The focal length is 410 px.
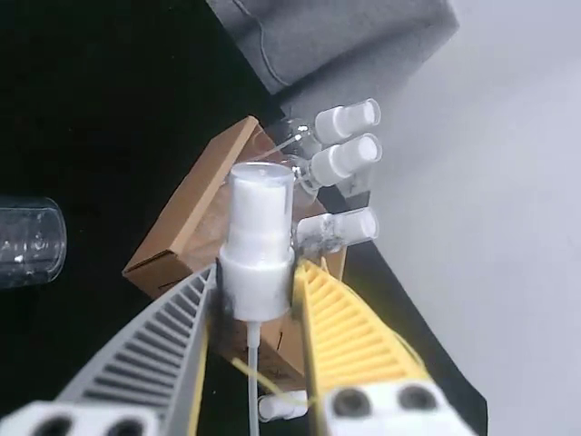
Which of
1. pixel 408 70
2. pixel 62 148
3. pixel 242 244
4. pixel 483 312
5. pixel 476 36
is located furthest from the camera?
pixel 476 36

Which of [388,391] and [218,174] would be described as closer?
[388,391]

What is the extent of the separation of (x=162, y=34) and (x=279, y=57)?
234mm

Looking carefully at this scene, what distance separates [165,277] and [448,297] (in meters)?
0.875

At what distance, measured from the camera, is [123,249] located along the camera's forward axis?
0.266 metres

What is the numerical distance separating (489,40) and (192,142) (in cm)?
102.1

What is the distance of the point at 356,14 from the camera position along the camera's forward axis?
527mm

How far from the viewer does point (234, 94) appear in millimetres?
433

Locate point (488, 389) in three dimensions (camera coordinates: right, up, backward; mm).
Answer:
(403, -342, -802)

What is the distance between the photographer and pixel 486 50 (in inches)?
42.72

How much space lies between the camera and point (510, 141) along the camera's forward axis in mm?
1059

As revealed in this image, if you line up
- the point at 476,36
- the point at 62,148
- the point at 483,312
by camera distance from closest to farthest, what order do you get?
1. the point at 62,148
2. the point at 483,312
3. the point at 476,36

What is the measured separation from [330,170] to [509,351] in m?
0.751

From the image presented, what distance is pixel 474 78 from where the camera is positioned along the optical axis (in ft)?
3.820

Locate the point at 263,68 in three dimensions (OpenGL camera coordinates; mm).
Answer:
(-24, 206, -591)

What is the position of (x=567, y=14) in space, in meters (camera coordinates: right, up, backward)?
(0.706, 0.486, -1.004)

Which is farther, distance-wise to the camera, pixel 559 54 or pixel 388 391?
pixel 559 54

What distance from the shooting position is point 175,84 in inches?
14.29

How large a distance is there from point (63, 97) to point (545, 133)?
106.7 cm

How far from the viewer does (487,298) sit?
900 millimetres

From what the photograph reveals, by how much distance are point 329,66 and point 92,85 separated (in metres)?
0.373

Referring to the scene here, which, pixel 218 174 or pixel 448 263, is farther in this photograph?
pixel 448 263

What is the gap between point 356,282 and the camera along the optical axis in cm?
50.2
